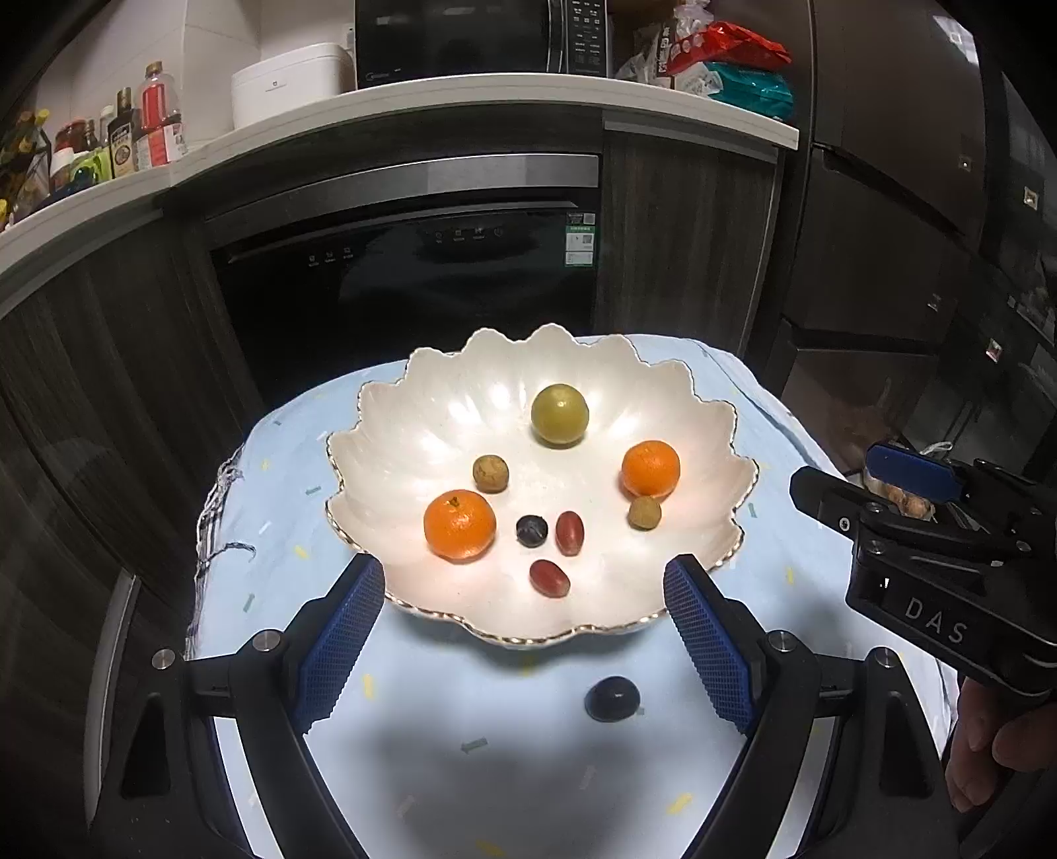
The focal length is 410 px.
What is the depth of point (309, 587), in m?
0.239
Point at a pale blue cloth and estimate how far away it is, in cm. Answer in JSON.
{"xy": [555, 785], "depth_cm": 15.4}
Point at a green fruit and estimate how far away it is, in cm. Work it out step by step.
Location: (559, 407)
Edge pixels: (560, 384), (560, 445)
Apparent span = 445 − 384 = 61 px
Physical span ≈ 4.8 cm
Depth = focal length × physical span / apparent span = 410 × 4.8 / 61 = 32.3 cm
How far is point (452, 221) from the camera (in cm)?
48.4
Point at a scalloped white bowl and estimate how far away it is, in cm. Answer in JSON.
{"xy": [423, 427], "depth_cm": 32.2}
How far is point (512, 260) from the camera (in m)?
0.538
